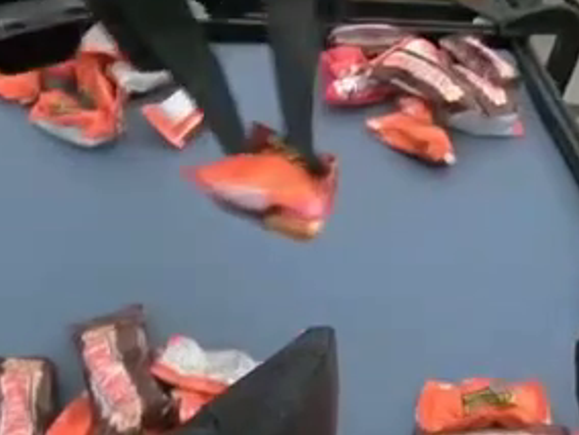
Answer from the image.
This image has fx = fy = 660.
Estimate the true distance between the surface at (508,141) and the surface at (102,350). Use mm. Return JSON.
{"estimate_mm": 363}
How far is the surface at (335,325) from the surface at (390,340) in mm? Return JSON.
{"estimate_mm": 35}
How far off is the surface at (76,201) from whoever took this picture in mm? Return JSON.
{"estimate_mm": 469}
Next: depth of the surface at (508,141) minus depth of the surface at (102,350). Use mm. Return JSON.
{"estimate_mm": 183}
